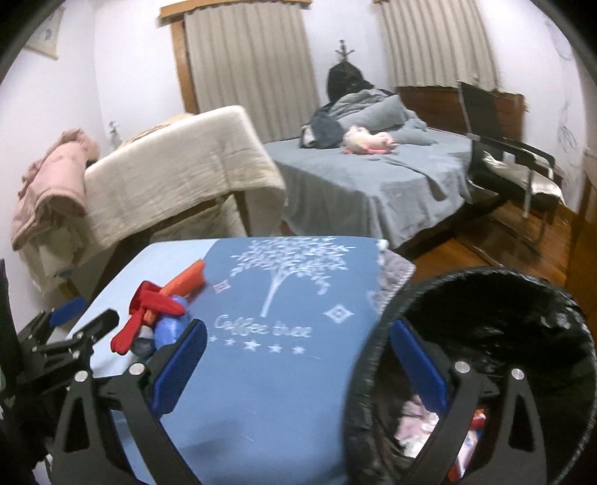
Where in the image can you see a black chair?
[491,177]

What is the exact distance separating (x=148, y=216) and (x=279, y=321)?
58.7 cm

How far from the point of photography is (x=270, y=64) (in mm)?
1986

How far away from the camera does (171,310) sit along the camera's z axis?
0.240 metres

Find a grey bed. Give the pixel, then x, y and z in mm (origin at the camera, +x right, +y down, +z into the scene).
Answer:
(373, 179), at (279, -279, 792)

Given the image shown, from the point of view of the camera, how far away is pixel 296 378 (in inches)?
8.17

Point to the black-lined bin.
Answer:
[522,299]

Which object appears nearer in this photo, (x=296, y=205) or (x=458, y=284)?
(x=458, y=284)

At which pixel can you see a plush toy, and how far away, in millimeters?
(368, 144), 1062 millimeters

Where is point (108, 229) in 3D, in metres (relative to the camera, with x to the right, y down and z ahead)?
(-0.622, -0.081, 0.552)

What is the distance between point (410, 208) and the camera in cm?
84.9

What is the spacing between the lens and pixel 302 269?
0.353 meters

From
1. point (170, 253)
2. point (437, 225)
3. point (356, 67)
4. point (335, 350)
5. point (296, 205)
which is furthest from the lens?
point (356, 67)

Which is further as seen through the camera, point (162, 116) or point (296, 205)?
point (162, 116)

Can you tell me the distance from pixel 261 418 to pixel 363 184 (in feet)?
2.552

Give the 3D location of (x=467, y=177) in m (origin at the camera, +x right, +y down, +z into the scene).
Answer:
(0.906, -0.414, 0.933)

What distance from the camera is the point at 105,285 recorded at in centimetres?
115.4

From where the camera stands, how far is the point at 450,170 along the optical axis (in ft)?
2.920

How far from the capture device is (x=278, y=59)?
198.5cm

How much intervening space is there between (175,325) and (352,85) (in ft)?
10.297

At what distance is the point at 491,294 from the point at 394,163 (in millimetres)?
820
